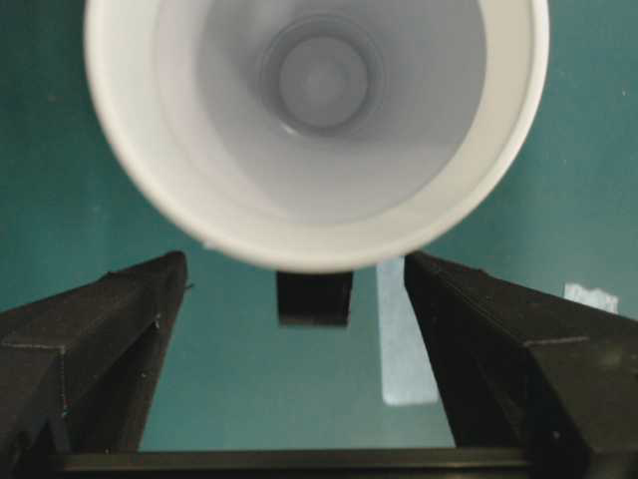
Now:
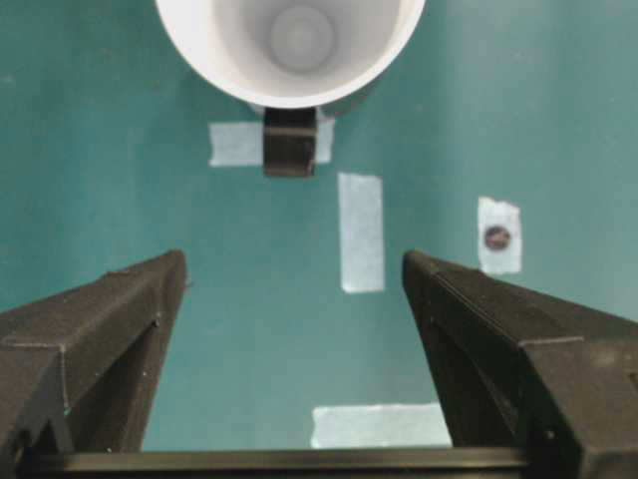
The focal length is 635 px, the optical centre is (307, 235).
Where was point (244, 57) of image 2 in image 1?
[243, 125]
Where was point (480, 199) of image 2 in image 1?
[564, 285]
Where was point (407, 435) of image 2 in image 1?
out of view
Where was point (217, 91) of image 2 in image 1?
hidden
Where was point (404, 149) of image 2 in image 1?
[462, 223]
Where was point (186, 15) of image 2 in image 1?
[150, 106]
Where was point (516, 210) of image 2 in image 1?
[612, 298]
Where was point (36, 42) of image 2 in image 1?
out of view
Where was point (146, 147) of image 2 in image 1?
[118, 228]
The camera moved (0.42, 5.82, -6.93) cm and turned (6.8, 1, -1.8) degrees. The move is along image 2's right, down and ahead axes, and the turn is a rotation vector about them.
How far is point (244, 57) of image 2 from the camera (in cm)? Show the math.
Same point in image 1: (243, 125)
Lens distortion: small
With the camera's turn undone = (243, 125) rotated by (-6.8, -1, 1.8) degrees = (235, 199)
Parallax in y = 199 - 57 = 142 px
Pixels from centre = 199 - 235 = -36 px
Depth = (focal length * move down - pixels from centre * move ahead) / parallax = (635 * 5.82 - (-36) * (-6.93)) / 142 = (3695.7 - 249.48) / 142 = 3446.22 / 142 = 24.3 cm
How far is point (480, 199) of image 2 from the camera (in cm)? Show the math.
Same point in image 1: (564, 285)
Lens distortion: small
With the camera's turn undone = (564, 285) rotated by (-6.8, -1, 1.8) degrees = (553, 369)
Parallax in y = 369 - 199 = 170 px
Pixels from centre = 369 - 235 = 134 px
Depth = (focal length * move down - pixels from centre * move ahead) / parallax = (635 * 5.82 - 134 * (-6.93)) / 170 = (3695.7 - (-928.62)) / 170 = 4624.32 / 170 = 27.2 cm
